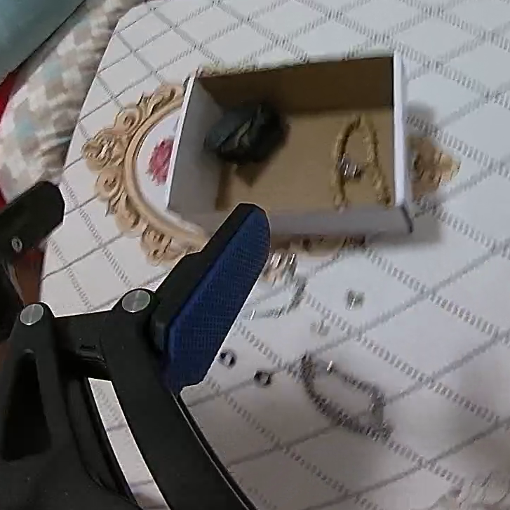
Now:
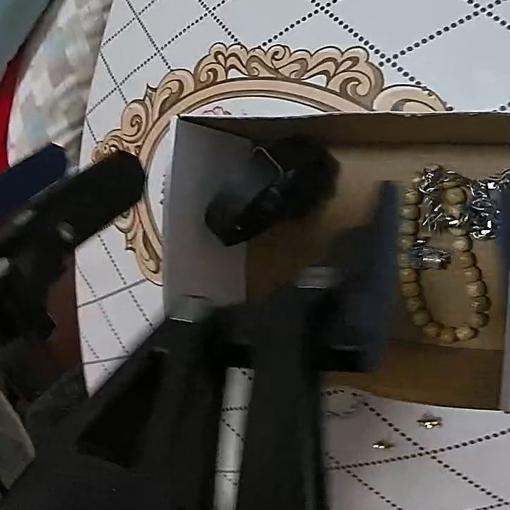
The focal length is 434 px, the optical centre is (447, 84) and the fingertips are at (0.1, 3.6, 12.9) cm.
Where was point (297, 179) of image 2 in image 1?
[263, 127]
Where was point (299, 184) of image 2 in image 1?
[263, 134]
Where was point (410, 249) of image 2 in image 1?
[337, 166]
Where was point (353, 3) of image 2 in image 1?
[300, 40]
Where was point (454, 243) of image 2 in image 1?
[365, 159]
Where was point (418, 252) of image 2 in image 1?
[342, 167]
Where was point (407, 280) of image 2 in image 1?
[335, 186]
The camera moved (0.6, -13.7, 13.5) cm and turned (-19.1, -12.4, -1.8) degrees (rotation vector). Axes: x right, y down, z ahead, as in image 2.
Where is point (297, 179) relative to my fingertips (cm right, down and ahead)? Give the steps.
Match in image 1: (263, 127)
Lens distortion: large, but it mostly cancels out here
Corrected for the turn = (263, 127) rotated by (19.1, 12.4, 1.8) degrees = (365, -23)
Disparity in y = -23 - 179 = -202 px
Pixels from centre = -23 - 84 = -107 px
Depth = (focal length · move down - pixels from centre · move ahead) / disparity = (434 · (-13.7) - (-107) · 13.5) / (-202) = (-5945.8 - (-1444.5)) / (-202) = -4501.3 / (-202) = 22.3 cm
Right of the camera ≈ -8.2 cm
Down from the camera ≈ 5.2 cm
Offset = (right, down, depth) - fingertips = (-8.2, 5.2, 22.3) - (0.1, 3.6, 12.9) = (-8.3, 1.6, 9.4) cm
Is that point where the fingertips would close? no
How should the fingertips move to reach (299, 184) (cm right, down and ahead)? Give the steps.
Match in image 1: (263, 134)
Lens distortion: large, but it mostly cancels out here
Corrected for the turn = (263, 134) rotated by (19.1, 12.4, 1.8) degrees = (365, -16)
Disparity in y = -16 - 184 = -200 px
Pixels from centre = -16 - 84 = -100 px
Depth = (focal length · move down - pixels from centre · move ahead) / disparity = (434 · (-13.7) - (-100) · 13.5) / (-200) = (-5945.8 - (-1350)) / (-200) = -4595.8 / (-200) = 23.0 cm
Right of the camera ≈ -8.3 cm
Down from the camera ≈ 5.6 cm
Offset = (right, down, depth) - fingertips = (-8.3, 5.6, 23.0) - (0.1, 3.6, 12.9) = (-8.4, 2.0, 10.1) cm
Is that point where the fingertips would close? no
